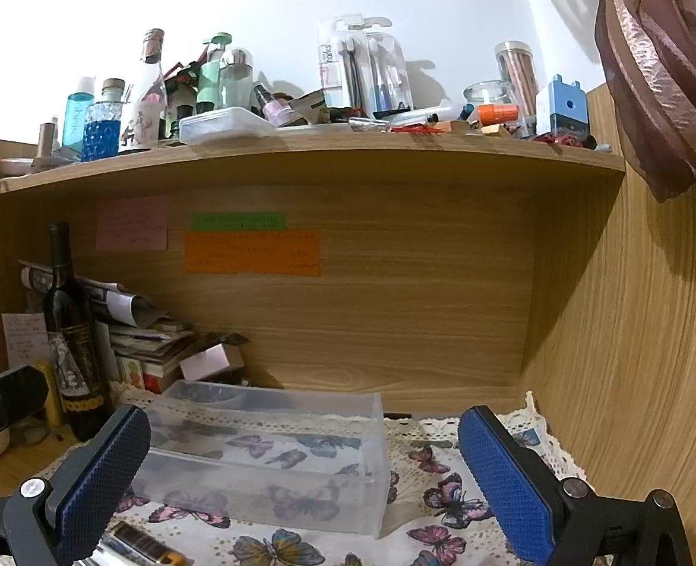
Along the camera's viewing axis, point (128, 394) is 0.421 m out.
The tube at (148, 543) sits 0.218 m from the camera.
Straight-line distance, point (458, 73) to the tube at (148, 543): 0.688 m.
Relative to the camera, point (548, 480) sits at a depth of 0.068 m.
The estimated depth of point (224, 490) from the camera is 0.272 m.
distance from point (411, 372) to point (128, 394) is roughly 0.409 m
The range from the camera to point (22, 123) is 0.503 m.
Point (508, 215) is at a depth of 0.484 m.
